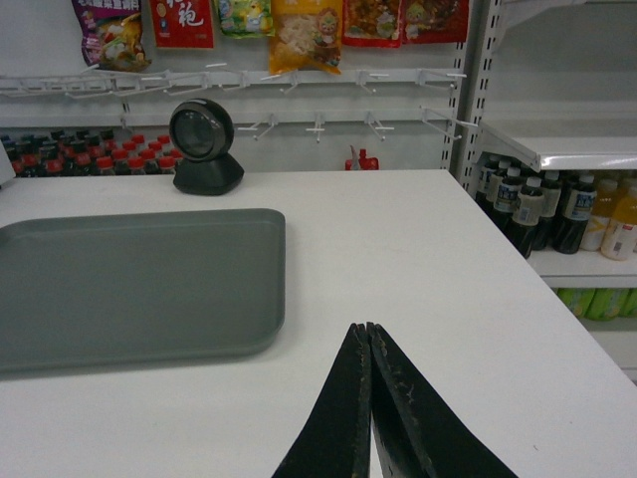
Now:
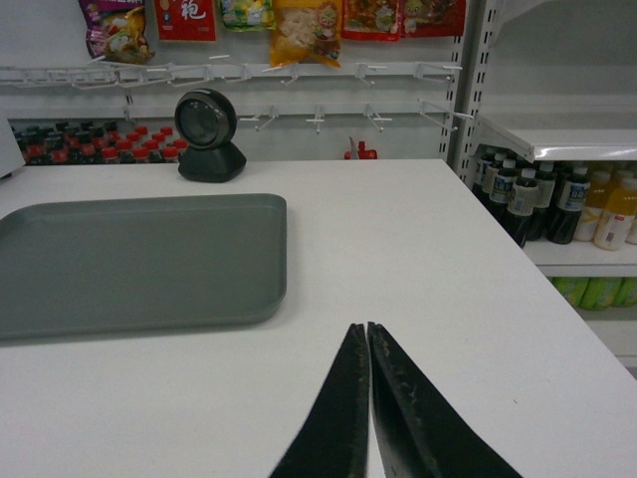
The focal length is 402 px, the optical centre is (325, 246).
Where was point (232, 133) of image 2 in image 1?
[229, 144]
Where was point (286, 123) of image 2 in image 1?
[285, 131]
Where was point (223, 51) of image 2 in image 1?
[221, 58]
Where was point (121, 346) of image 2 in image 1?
[106, 381]
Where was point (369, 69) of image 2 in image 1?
[371, 76]
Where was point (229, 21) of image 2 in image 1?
[227, 28]
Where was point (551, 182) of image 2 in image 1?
[557, 191]
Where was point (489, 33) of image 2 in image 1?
[492, 39]
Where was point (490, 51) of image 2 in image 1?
[493, 57]
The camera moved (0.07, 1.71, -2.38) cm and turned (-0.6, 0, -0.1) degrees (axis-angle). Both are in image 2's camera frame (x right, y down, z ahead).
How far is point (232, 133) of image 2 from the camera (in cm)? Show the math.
Match in image 1: (229, 144)
Lens distortion: small
Corrected for the turn = (229, 144) rotated by (0.6, 0, 0.1) degrees = (229, 139)
Disparity in y = 139 - 133 = 6 px, too small to triangulate
Estimated depth ≈ 62.6 cm
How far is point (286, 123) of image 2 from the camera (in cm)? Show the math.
Match in image 1: (285, 131)
Lens distortion: small
Corrected for the turn = (285, 131) rotated by (0.6, 0, 0.1) degrees = (285, 126)
Disparity in y = 126 - 123 = 3 px, too small to triangulate
Estimated depth ≈ 112.6 cm
